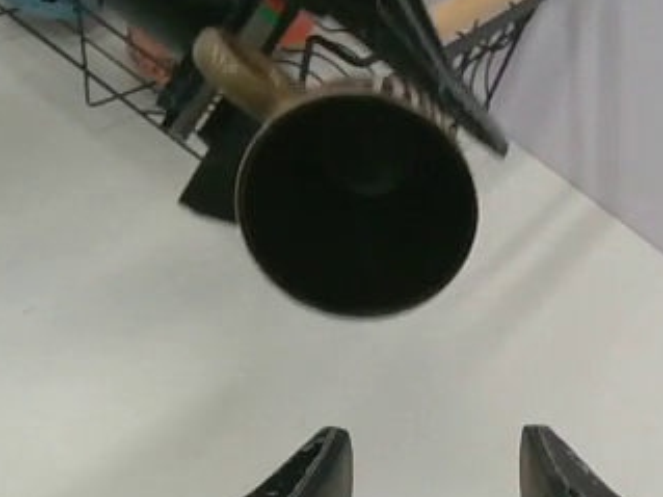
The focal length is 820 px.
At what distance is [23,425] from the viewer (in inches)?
17.53

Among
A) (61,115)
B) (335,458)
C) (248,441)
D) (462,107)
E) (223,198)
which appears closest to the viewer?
(335,458)

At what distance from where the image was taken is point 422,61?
0.876ft

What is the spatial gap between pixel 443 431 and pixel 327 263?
0.272 m

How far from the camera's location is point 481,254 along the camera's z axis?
0.611 metres

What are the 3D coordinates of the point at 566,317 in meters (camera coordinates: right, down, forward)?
(0.173, 0.050, 0.583)

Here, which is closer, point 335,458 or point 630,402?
point 335,458

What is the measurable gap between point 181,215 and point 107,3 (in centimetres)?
28.3

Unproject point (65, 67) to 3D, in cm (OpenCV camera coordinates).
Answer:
(-19.4, -13.2, 65.6)

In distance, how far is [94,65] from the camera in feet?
2.175

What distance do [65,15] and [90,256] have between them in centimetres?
23.7

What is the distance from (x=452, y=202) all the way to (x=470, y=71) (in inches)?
20.15

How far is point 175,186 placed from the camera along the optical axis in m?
0.594

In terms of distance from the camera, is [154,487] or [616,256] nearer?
[154,487]

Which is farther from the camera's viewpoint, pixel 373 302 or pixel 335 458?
pixel 373 302

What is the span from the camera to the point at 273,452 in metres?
0.461

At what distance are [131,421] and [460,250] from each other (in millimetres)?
280

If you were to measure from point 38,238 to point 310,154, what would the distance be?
322 mm

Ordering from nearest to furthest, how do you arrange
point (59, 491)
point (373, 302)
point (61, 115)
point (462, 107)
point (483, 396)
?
point (373, 302)
point (462, 107)
point (59, 491)
point (483, 396)
point (61, 115)

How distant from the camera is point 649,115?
2.066ft

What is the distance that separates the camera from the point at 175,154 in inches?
24.23

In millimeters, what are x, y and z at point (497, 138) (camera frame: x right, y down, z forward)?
(57, -37, 278)

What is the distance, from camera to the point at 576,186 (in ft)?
2.302
